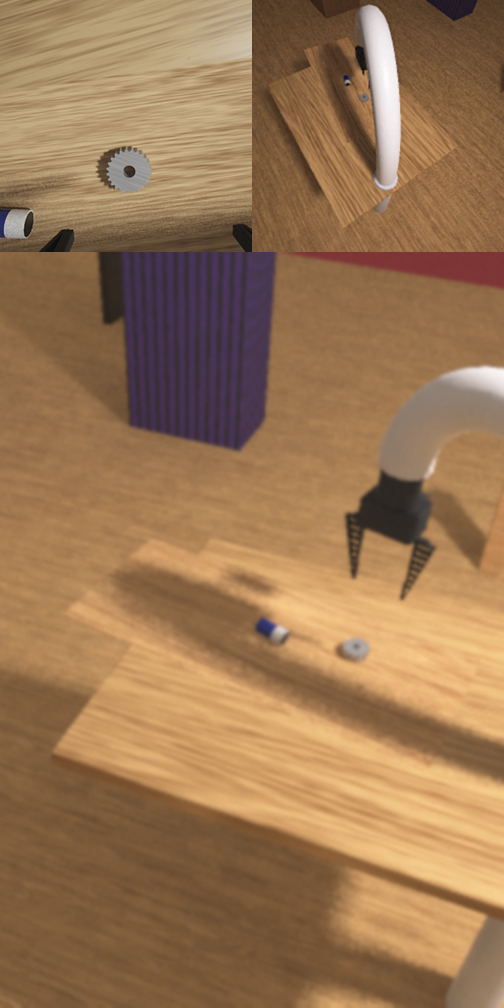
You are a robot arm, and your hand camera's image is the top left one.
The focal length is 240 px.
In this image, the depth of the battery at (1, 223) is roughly 22.3cm.
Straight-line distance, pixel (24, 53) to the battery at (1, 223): 15.9cm.
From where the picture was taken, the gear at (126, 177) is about 22.5cm away.
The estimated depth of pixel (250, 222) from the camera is 24.6cm.
